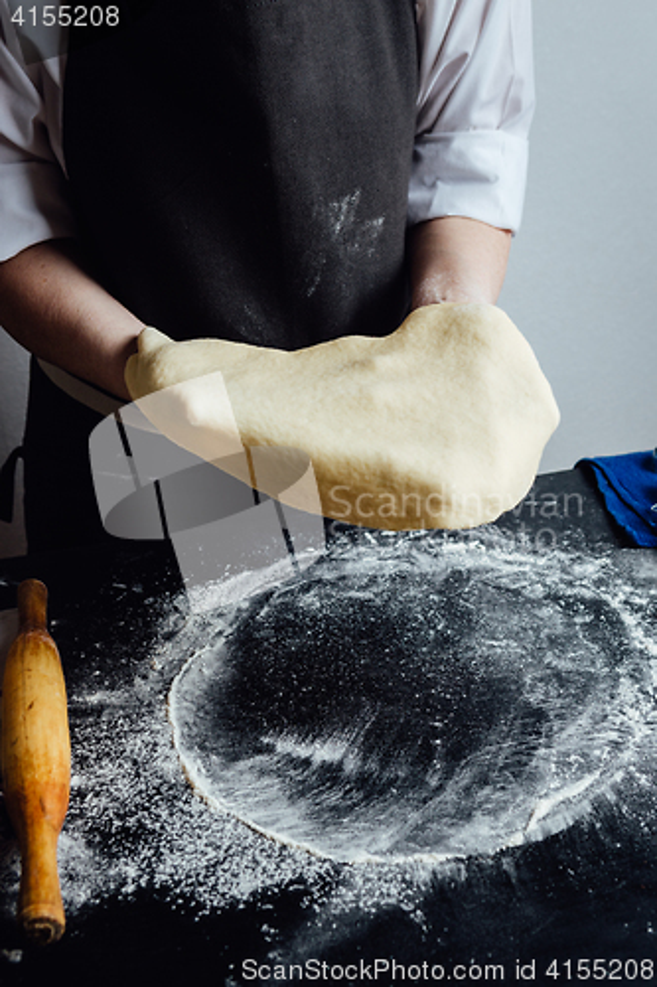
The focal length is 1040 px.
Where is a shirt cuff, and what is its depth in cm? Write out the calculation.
Location: (470, 178)
Edges: (411, 178), (525, 176)
Size in pixels = √((525 − 411)² + (178 − 176)²) = 114 px
Real size ≈ 12.3 cm
Distance = focal length × real size / size in pixels = 1040 × 12.3 / 114 = 112.2 cm
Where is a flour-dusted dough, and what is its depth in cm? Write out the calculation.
Location: (367, 415)
Edges: (131, 391), (553, 427)
Size in pixels = √((553 − 131)² + (427 − 391)²) = 424 px
Real size ≈ 33.0 cm
Distance = focal length × real size / size in pixels = 1040 × 33.0 / 424 = 80.9 cm
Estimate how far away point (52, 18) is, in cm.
94.0
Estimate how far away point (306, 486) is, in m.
0.81
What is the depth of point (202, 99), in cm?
95.6
